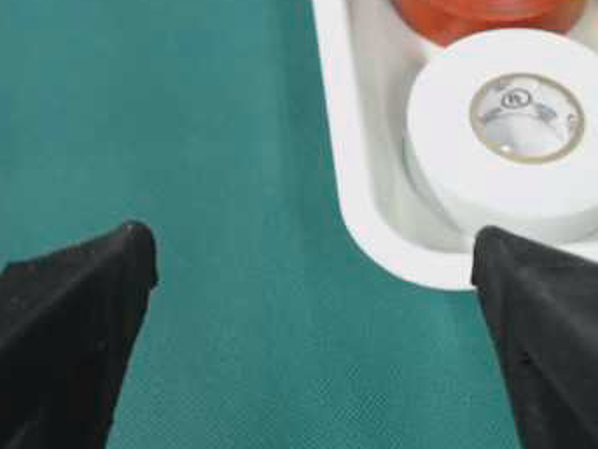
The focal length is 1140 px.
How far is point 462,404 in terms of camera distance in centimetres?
32.8

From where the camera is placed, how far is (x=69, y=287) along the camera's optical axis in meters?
0.12

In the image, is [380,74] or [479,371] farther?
[380,74]

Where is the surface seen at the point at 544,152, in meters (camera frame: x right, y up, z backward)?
(0.082, 0.024, -0.375)

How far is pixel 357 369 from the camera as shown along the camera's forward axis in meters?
0.34

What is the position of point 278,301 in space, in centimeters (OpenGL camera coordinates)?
(-0.6, -2.4, -34.9)

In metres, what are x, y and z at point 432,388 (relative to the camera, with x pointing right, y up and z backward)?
(0.039, -0.048, -0.331)

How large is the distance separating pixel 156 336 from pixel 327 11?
11.4 centimetres

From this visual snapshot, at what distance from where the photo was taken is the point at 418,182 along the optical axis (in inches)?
14.27

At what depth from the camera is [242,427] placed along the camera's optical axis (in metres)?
0.33

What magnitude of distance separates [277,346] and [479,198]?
76 millimetres

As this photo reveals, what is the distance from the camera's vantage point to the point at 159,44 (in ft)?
1.34

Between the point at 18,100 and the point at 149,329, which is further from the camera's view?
the point at 18,100

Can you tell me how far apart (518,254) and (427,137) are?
0.23 metres

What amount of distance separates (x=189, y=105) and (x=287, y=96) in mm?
34

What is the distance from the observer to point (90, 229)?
14.37 inches

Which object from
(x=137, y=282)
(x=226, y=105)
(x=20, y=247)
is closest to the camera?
(x=137, y=282)

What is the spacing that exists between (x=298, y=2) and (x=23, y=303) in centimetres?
31.7

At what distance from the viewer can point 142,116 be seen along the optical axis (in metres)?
0.39

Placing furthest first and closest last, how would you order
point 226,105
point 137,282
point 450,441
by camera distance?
point 226,105
point 450,441
point 137,282

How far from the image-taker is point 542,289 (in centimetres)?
12.3

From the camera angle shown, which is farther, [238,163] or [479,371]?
[238,163]

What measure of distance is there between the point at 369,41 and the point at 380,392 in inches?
5.36
